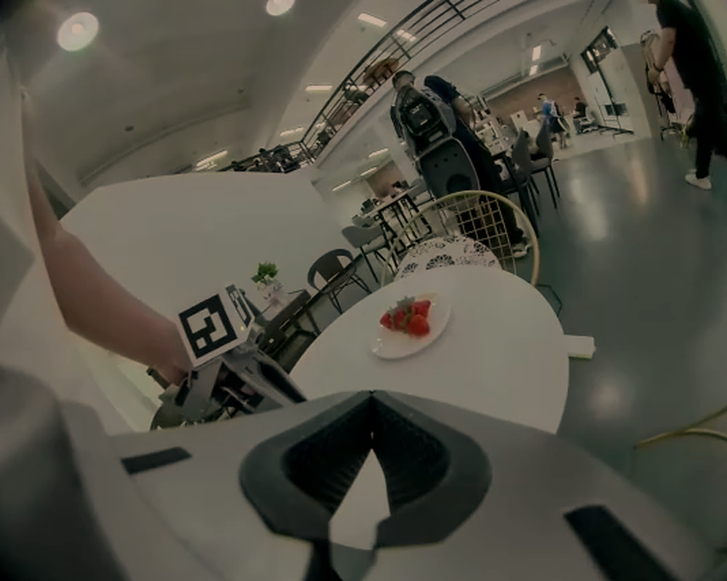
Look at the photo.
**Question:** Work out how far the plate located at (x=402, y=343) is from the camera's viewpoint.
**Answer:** roughly 0.30 m

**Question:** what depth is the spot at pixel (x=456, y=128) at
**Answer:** roughly 1.01 m

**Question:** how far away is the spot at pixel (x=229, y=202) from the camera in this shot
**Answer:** roughly 2.80 m

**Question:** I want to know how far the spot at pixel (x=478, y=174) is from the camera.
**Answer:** roughly 1.12 m

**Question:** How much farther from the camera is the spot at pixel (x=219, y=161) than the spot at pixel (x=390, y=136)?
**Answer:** roughly 0.57 m

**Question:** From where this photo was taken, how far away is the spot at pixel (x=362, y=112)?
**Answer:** roughly 3.68 m

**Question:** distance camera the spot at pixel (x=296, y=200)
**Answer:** roughly 3.55 m

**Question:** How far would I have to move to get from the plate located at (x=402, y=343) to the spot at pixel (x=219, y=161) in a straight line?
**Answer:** roughly 6.66 m

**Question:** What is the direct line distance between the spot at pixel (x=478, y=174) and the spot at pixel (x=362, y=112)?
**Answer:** roughly 4.11 m

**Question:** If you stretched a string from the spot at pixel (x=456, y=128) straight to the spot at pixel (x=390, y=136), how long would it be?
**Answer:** roughly 3.63 m

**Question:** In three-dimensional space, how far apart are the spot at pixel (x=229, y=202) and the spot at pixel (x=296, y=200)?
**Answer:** roughly 1.17 m

